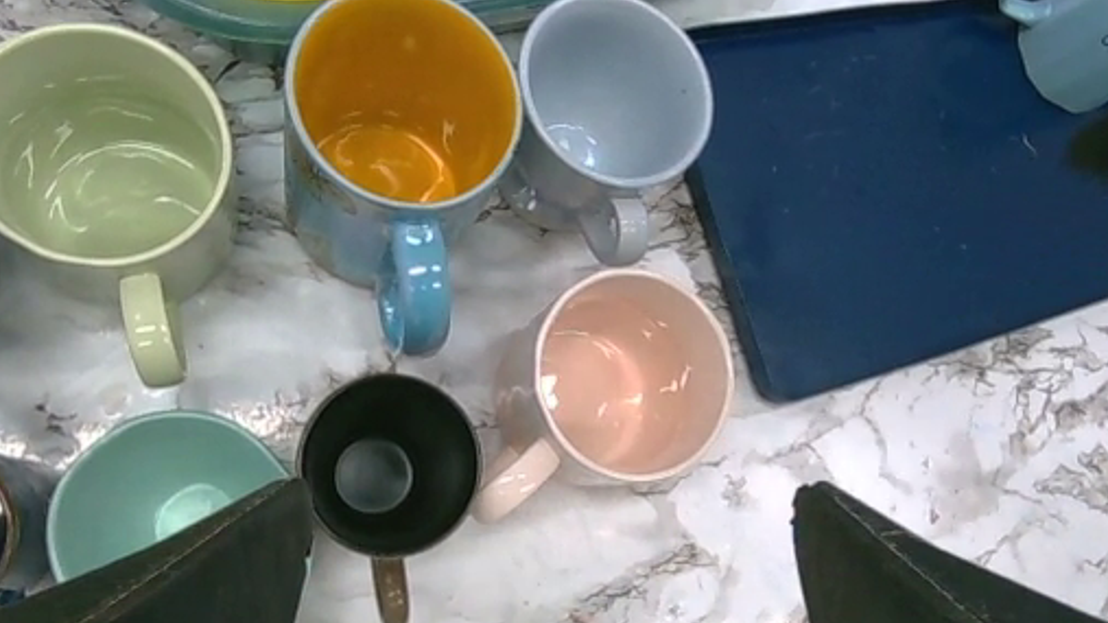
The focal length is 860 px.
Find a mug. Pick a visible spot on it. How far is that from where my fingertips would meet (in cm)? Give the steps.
Where the fingertips would meet: at (550, 503), depth ≈ 14.9 cm
Mug: at (403, 116), depth ≈ 39.5 cm
Forward = object depth - fingertip depth = 39.5 - 14.9 = 24.6 cm
Right of the fingertips ≈ -7.9 cm
Down from the fingertips ≈ -14.7 cm
Distance = sqrt(forward^2 + right^2 + down^2) = sqrt(24.6^2 + (-7.9)^2 + (-14.7)^2) = 29.7 cm
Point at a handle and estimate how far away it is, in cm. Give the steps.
Position in the image: (516, 477)
Opposite edges: (474, 516), (547, 443)
Apparent size = sqrt((547 - 474)^2 + (516 - 443)^2) = 103 px
Real size ≈ 4.0 cm
Distance = focal length * real size / apparent size = 860 * 4.0 / 103 = 33.4 cm
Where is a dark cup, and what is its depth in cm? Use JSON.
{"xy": [390, 449], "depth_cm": 38.9}
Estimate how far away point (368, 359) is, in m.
0.401
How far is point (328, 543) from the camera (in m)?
0.384
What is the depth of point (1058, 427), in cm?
53.4
